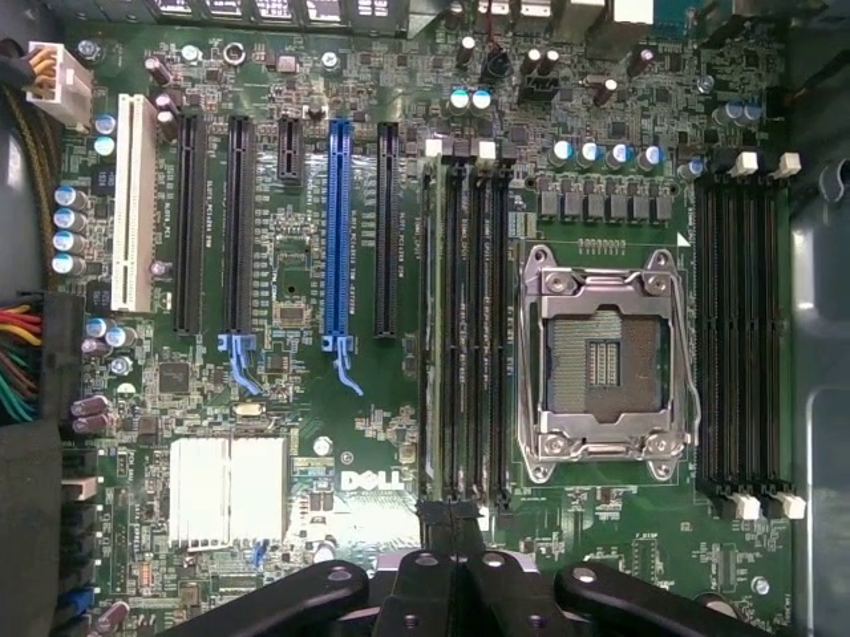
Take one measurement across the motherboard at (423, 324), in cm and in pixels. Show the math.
Physical size ≈ 30.4 cm
Edge pixels: (87, 328), (784, 320)
Size in pixels = √((784 - 87)² + (328 - 320)²) = 697 px
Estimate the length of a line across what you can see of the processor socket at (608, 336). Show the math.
Physical size ≈ 8.4 cm
Edge pixels: (608, 270), (608, 459)
Size in pixels = 459 - 270 = 189 px
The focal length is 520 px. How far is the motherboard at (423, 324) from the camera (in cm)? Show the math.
Depth = focal length · physical size / size in pixels = 520 · 30.4 / 697 = 22.7 cm
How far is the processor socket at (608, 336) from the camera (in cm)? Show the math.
Depth = focal length · physical size / size in pixels = 520 · 8.4 / 189 = 23.1 cm
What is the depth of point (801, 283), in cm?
24.1
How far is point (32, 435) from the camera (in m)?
0.177
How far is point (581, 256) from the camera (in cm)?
23.5
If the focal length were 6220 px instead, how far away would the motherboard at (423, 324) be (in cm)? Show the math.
Depth = focal length · physical size / size in pixels = 6220 · 30.4 / 697 = 271.3 cm
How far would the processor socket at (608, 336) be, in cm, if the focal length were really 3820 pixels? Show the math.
Depth = focal length · physical size / size in pixels = 3820 · 8.4 / 189 = 169.8 cm
